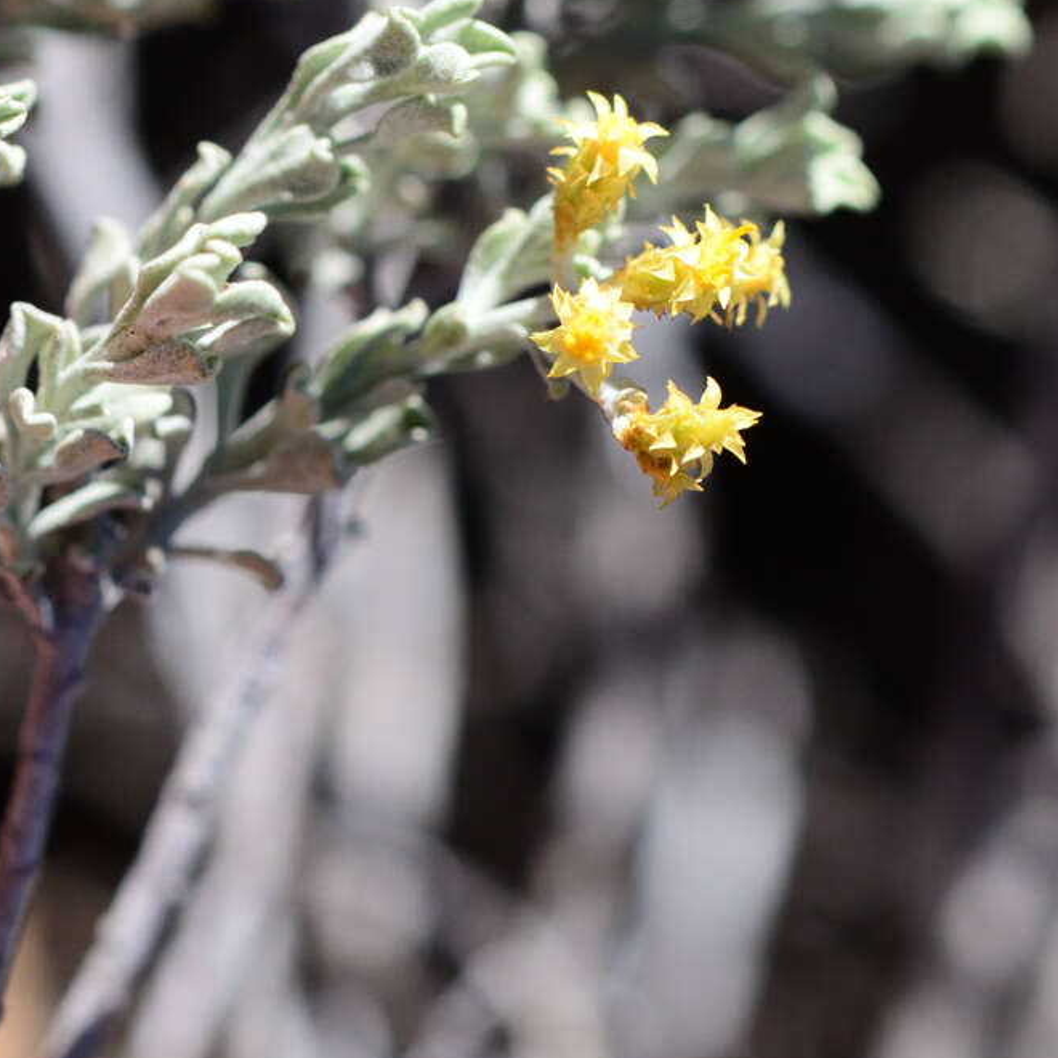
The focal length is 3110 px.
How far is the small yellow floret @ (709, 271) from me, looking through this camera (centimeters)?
Roughly 10.9 centimeters.
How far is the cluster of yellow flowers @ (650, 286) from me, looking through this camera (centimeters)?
Roughly 10.9 centimeters.
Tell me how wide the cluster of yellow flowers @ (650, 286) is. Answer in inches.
Somewhere near 0.3 inches.
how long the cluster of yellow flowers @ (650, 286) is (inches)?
About 0.6 inches.
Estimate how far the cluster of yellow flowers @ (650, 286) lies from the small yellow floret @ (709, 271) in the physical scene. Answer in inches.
Around 0.1 inches, point to point.
